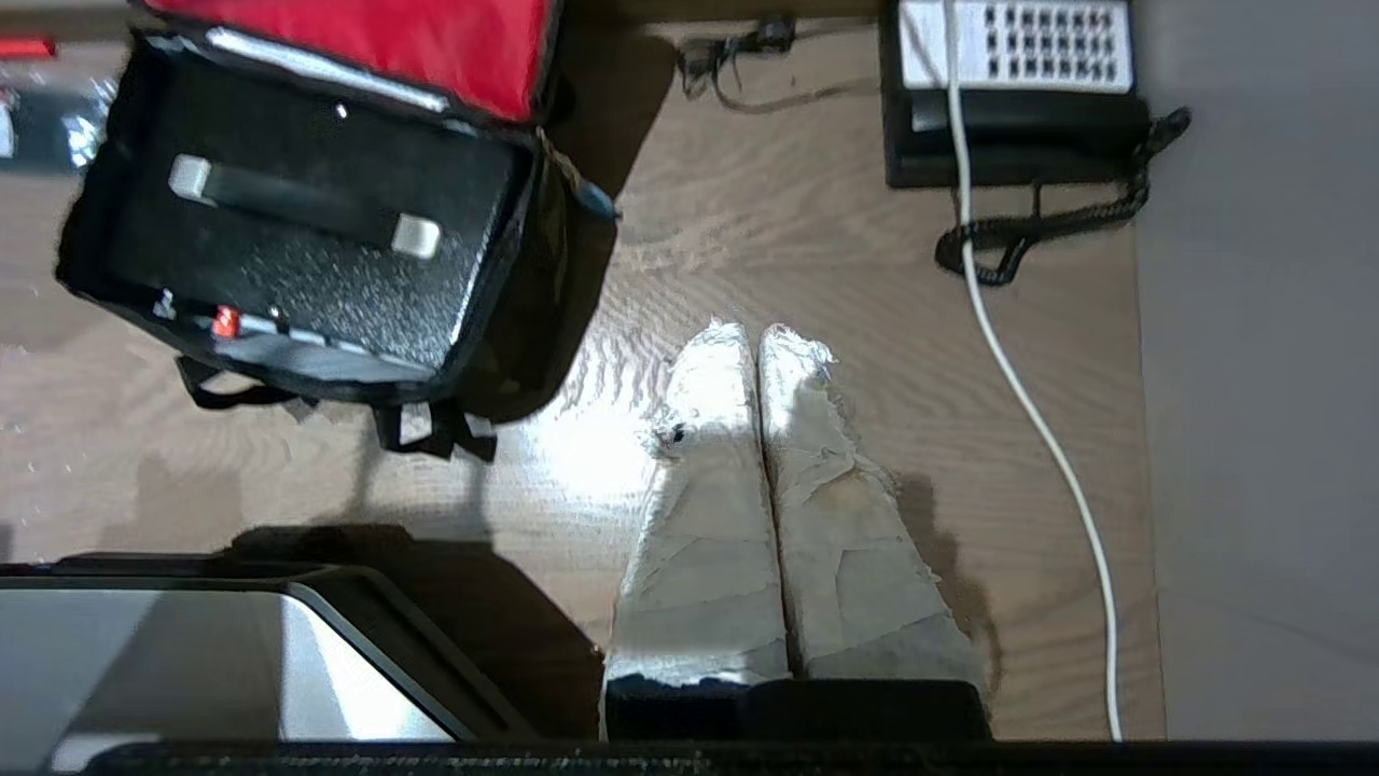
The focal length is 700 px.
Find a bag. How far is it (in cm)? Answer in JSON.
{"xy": [318, 222], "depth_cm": 47.6}
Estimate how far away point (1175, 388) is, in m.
0.561
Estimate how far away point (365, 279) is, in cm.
48.1
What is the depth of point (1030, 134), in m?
0.557
